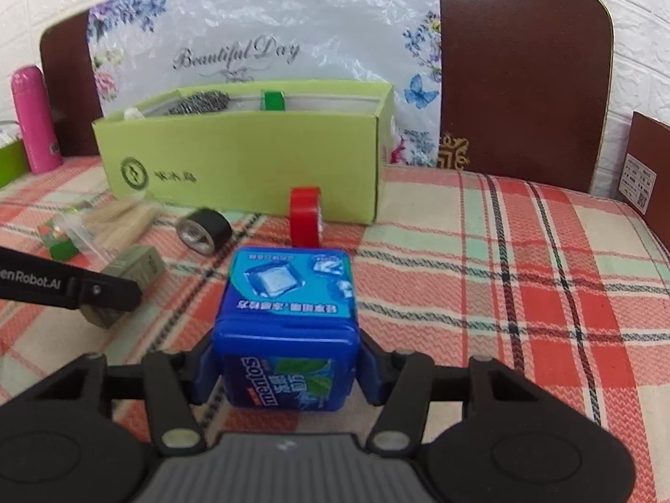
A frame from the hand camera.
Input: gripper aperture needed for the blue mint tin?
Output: Maybe 4.7 cm.
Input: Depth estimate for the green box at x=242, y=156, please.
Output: Depth: 27.6 cm.
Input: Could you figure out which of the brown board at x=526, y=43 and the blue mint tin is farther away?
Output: The brown board is more distant.
